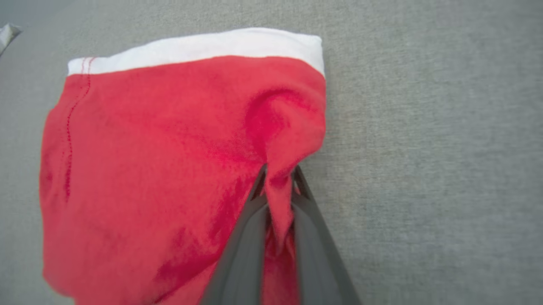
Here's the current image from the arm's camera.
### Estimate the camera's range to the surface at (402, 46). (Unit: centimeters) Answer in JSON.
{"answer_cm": 12.2}

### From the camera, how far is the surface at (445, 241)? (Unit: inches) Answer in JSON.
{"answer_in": 3.9}

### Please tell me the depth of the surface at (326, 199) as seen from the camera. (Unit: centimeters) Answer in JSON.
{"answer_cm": 11.6}

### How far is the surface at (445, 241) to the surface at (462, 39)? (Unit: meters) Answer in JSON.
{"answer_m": 0.114}

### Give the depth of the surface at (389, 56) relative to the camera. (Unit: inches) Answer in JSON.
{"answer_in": 4.8}

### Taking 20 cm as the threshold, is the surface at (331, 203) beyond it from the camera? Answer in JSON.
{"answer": false}

